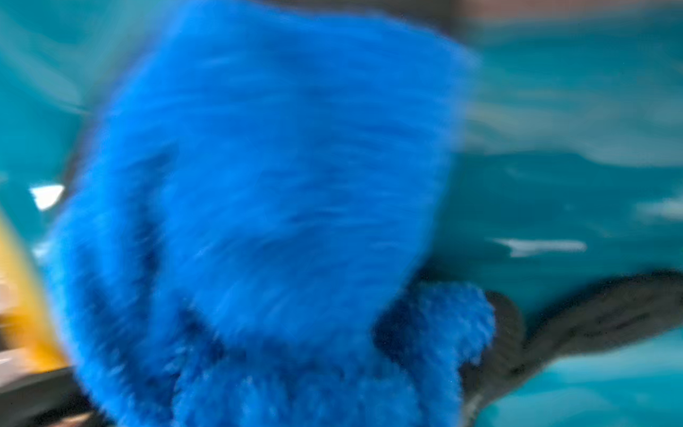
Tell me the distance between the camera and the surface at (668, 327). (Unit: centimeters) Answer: Looks like 11.4cm.
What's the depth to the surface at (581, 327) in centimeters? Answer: Depth: 11.9cm.
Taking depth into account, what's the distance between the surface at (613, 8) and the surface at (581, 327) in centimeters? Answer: They're about 7.8cm apart.
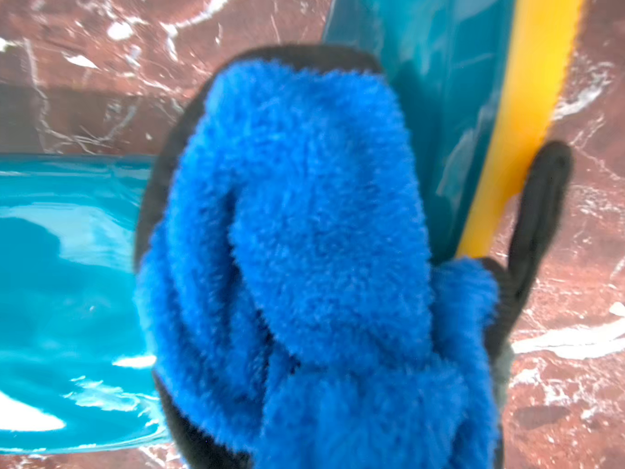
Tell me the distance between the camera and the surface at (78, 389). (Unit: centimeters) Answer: Looks like 16.0cm.
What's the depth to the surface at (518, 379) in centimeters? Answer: Depth: 15.8cm.
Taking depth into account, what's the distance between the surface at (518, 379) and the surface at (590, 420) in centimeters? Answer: They're about 4.7cm apart.
